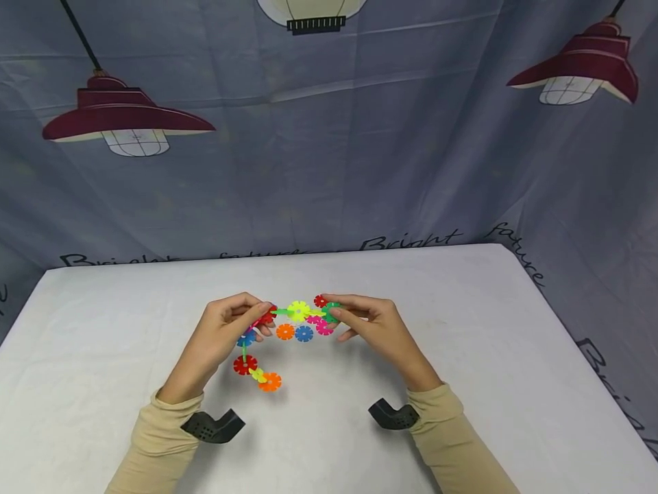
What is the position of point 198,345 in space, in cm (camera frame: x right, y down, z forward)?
(-15.8, 13.2, 37.9)

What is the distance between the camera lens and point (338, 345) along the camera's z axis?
0.568 metres

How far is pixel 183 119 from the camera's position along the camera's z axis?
389mm

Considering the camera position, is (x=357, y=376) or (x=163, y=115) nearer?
(x=163, y=115)

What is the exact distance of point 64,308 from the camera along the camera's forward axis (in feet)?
1.900

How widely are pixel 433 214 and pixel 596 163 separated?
255 millimetres

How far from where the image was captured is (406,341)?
1.372ft

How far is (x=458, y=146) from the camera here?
1.791ft

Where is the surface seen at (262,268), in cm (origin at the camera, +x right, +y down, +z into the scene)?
(-14.2, 5.0, 67.8)

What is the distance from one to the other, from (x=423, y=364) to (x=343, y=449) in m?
0.197

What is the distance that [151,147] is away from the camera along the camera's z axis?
1.367 ft

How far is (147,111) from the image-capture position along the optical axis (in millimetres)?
375

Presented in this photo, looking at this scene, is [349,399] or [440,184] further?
[440,184]

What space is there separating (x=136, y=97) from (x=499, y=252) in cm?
73.5

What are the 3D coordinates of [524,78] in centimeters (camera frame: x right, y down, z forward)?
(27.4, -26.2, 47.1)

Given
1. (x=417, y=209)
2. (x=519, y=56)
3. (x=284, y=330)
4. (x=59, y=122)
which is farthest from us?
(x=417, y=209)

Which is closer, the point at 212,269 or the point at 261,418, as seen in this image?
the point at 261,418

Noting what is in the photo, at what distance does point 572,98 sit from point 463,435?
55.2 cm

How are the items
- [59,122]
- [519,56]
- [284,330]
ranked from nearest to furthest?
[59,122]
[519,56]
[284,330]

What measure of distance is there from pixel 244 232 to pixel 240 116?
0.851 feet

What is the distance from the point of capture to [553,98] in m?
0.518

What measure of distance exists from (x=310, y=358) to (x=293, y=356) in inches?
1.16

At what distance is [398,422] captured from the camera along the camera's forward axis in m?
0.403
